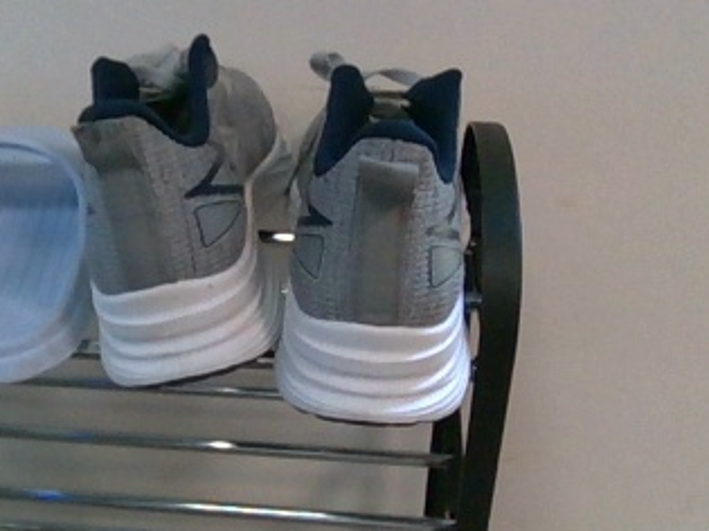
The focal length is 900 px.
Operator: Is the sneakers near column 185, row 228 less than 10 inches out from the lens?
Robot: No.
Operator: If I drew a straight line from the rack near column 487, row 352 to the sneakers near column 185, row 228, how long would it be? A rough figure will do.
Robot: A straight line from the rack near column 487, row 352 to the sneakers near column 185, row 228 would be 5 inches long.
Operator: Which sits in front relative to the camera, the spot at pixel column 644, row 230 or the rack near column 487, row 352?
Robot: Looking at the spot at pixel column 644, row 230 and the rack near column 487, row 352, what sits nearer the lens is the rack near column 487, row 352.
